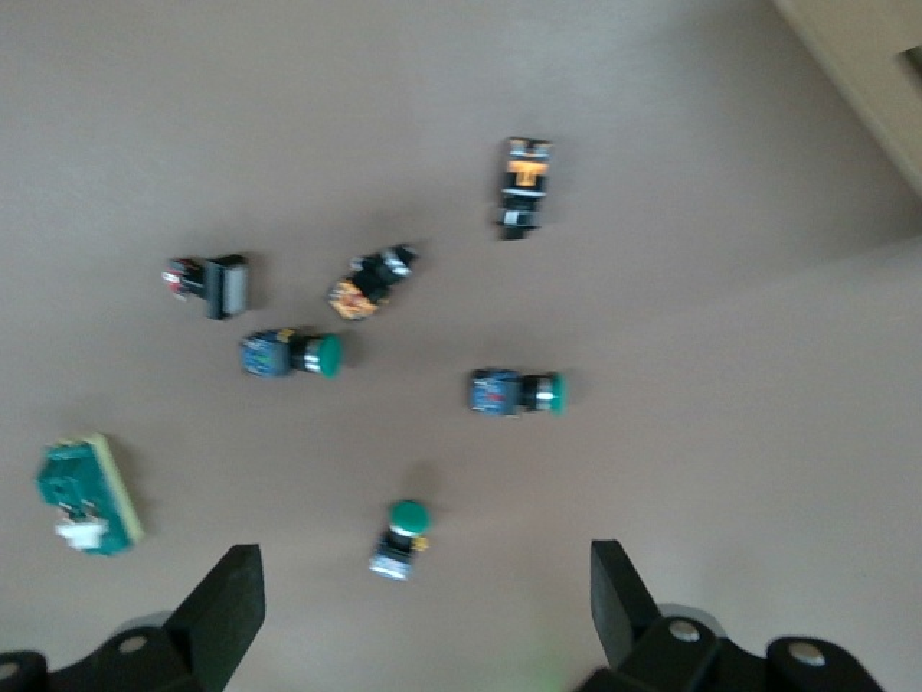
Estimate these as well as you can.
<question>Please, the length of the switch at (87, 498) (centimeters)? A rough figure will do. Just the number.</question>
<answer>12</answer>
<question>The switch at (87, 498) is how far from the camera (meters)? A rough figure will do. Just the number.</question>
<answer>0.52</answer>
